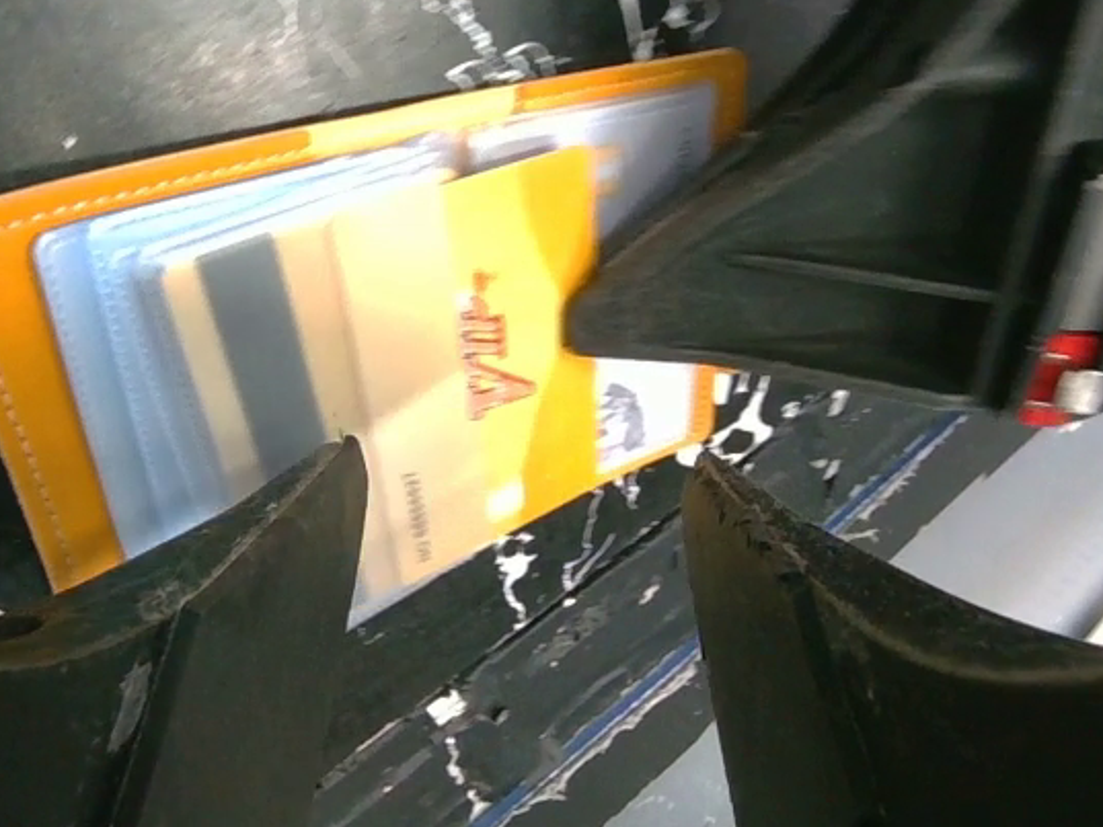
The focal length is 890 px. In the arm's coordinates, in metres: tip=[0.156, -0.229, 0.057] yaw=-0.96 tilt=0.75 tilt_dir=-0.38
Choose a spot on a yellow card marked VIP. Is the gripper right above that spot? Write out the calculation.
Yellow card marked VIP: at (520, 323)
Going straight down, the gripper lands at: (423, 387)
Offset right in the picture ≈ 0.023 m
Offset up in the picture ≈ 0.007 m
Picture right, in the arm's axes = (cos(yaw), sin(yaw)) = (cos(-0.96), sin(-0.96)) = (0.574, -0.819)
Picture up, in the arm's axes = (-sin(yaw), cos(yaw)) = (0.819, 0.574)
Move = offset right · picture right + offset up · picture up = 0.023 · (0.574, -0.819) + 0.007 · (0.819, 0.574) = (0.019, -0.015) m
New position = tip + move = (0.156, -0.229) + (0.019, -0.015) = (0.175, -0.244) m
Distance to move = √(0.019² + (-0.015)²) = 0.024 m
Lined up (within 0.02 m)? 0.024 ≥ 0.02, so no
